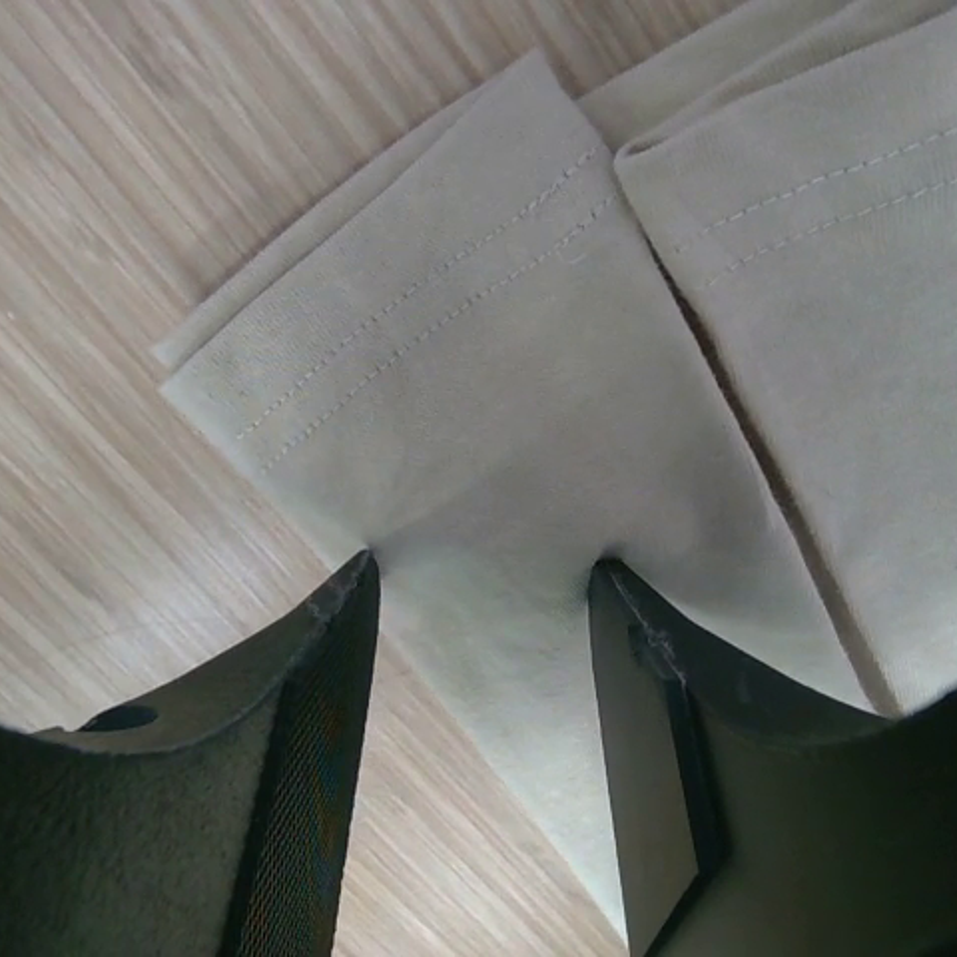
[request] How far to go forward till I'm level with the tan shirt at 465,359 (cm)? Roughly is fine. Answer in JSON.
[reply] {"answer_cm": 2}
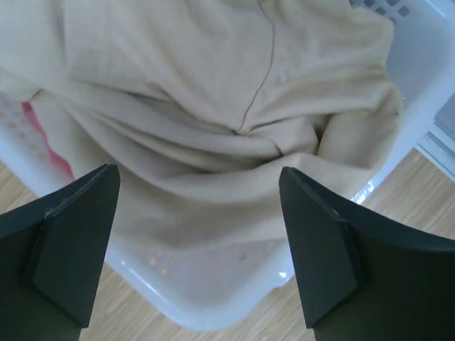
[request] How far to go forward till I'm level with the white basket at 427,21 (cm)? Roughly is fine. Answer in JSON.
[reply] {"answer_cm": 11}
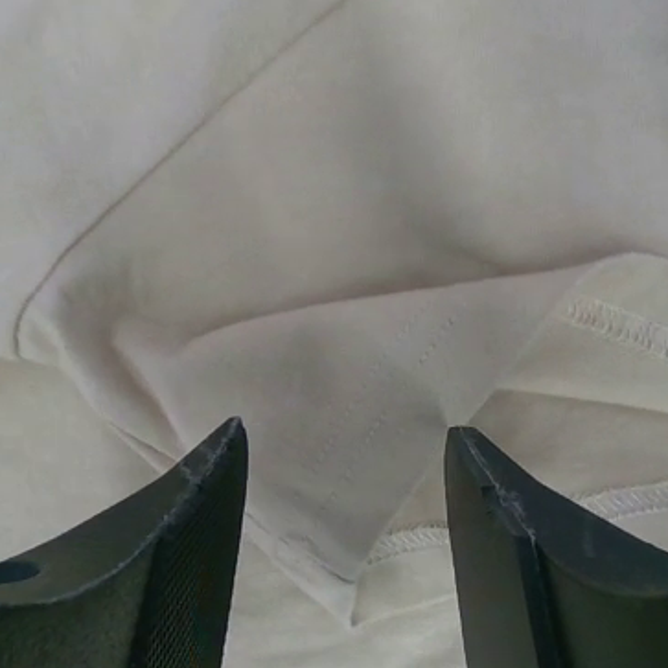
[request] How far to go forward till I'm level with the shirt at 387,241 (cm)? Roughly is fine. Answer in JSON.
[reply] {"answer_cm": 5}
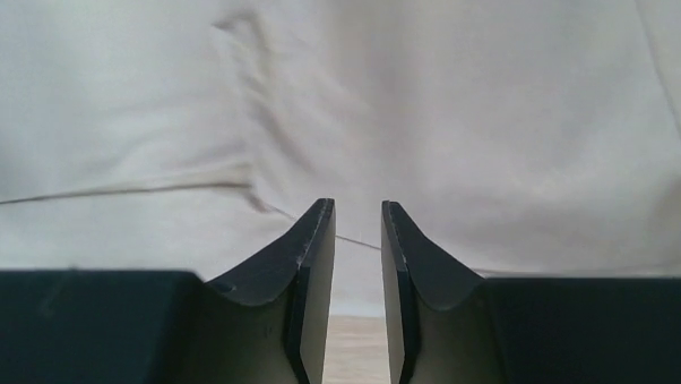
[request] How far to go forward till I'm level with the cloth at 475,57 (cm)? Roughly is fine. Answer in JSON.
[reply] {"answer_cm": 8}
